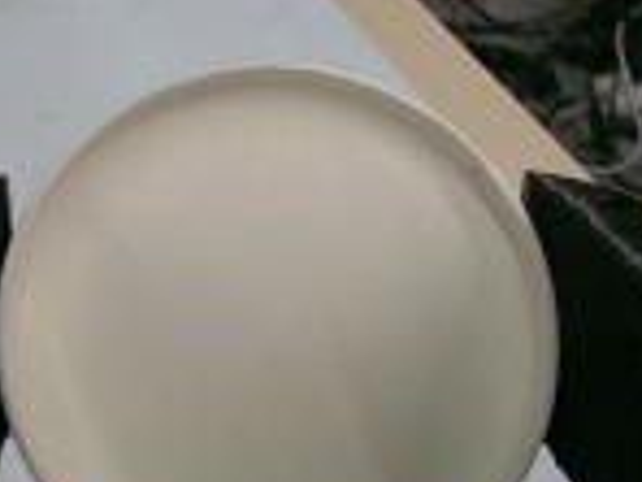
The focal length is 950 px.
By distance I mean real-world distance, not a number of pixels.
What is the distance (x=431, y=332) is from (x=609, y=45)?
1.68 m

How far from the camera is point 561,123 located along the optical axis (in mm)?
1574

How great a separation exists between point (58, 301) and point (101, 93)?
0.40 m

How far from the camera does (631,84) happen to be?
5.352 feet

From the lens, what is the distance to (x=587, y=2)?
5.863 feet

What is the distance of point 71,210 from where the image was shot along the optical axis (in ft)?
0.30

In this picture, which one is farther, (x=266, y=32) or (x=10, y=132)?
(x=266, y=32)

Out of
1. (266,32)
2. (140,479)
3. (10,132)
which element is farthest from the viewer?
(266,32)

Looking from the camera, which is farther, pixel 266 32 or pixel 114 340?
pixel 266 32

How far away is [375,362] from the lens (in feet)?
0.30

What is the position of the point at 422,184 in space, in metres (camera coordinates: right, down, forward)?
(0.009, -0.005, 0.095)

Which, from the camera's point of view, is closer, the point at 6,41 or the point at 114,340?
the point at 114,340

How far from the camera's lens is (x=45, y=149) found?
0.44m

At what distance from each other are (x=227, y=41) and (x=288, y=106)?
0.44 metres

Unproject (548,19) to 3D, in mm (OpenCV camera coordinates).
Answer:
(390, -386, 1751)

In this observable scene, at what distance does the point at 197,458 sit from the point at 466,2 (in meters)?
1.73

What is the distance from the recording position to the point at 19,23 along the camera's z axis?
0.49 meters

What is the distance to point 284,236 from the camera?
93 millimetres

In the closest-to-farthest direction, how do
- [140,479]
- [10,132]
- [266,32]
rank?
1. [140,479]
2. [10,132]
3. [266,32]

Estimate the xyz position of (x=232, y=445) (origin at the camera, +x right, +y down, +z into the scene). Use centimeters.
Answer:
(-0.9, 2.0, 9.1)

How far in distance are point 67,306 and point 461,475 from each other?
1.64 inches

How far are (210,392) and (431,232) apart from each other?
0.087ft

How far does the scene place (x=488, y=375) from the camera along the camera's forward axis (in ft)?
0.31
